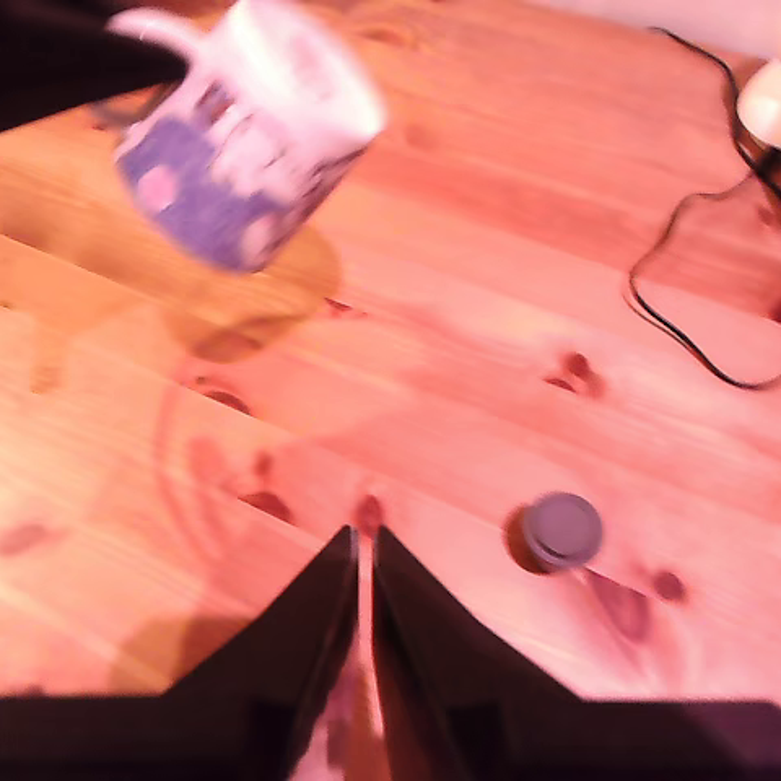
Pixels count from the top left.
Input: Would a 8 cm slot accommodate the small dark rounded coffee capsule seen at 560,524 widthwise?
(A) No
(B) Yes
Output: B
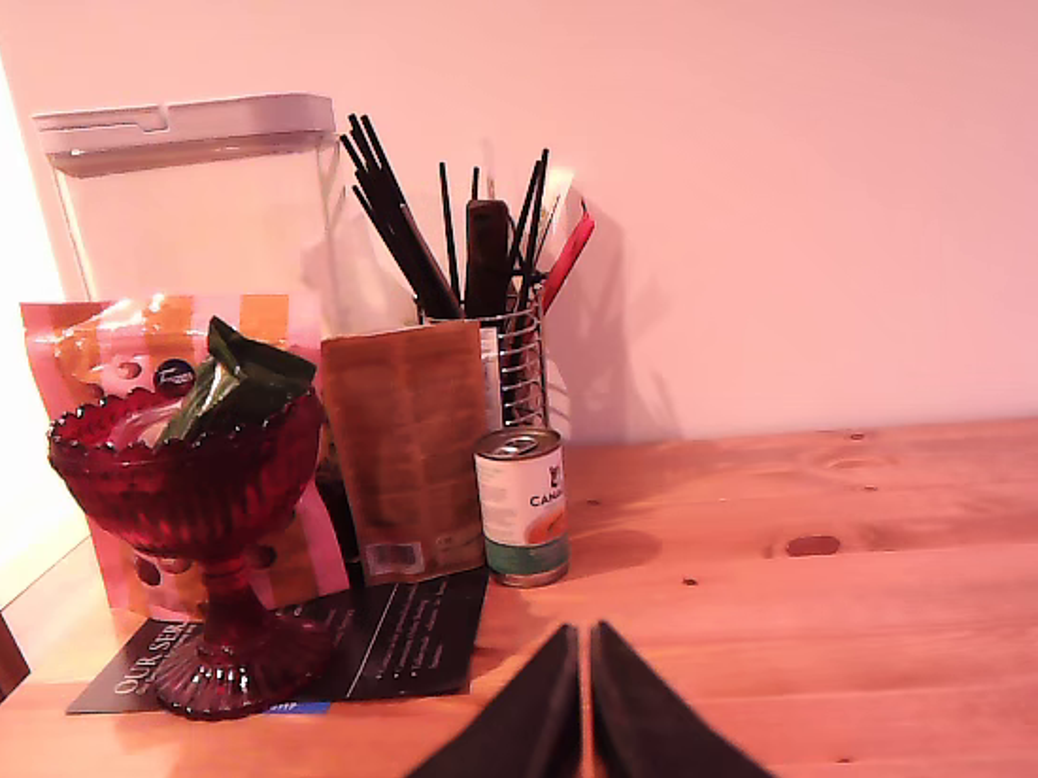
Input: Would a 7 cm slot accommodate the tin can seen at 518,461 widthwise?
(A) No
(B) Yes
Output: B
